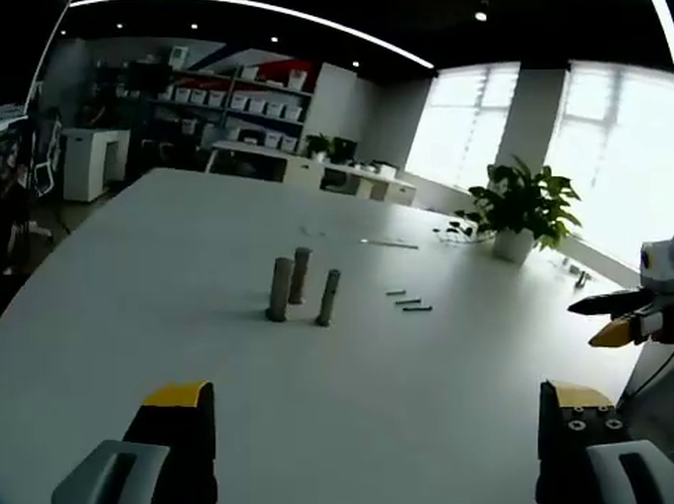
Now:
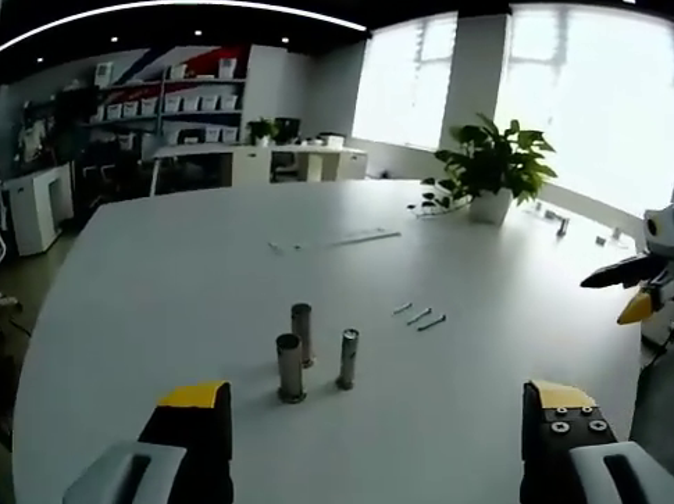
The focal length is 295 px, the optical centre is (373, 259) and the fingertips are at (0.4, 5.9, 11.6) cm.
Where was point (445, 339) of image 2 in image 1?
[428, 324]
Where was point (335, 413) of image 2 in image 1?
[310, 339]
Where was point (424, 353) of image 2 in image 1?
[405, 327]
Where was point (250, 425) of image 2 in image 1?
[233, 330]
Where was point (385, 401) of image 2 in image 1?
[359, 349]
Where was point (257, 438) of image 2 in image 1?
[237, 340]
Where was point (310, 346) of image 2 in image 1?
[302, 288]
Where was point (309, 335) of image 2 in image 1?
[303, 278]
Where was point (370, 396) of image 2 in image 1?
[345, 339]
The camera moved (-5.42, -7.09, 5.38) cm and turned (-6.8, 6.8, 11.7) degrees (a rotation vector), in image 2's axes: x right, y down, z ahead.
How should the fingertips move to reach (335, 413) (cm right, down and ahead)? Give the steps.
In image 1: (310, 339)
Lens distortion: too large to triangulate
Depth by eye ≈ 22.9 cm
Right of the camera ≈ -3.3 cm
Down from the camera ≈ 13.3 cm
Offset = (right, down, depth) - fingertips = (-3.3, 13.3, 22.9) - (0.4, 5.9, 11.6) = (-3.7, 7.4, 11.3) cm
Between the fingers? no
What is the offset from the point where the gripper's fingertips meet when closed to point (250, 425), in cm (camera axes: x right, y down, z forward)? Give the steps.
In image 1: (233, 330)
Lens distortion: too large to triangulate
Depth by eye ≈ 20.0 cm
Right of the camera ≈ -10.1 cm
Down from the camera ≈ 13.7 cm
Offset = (right, down, depth) - fingertips = (-10.1, 13.7, 20.0) - (0.4, 5.9, 11.6) = (-10.5, 7.8, 8.4) cm
Between the fingers? no
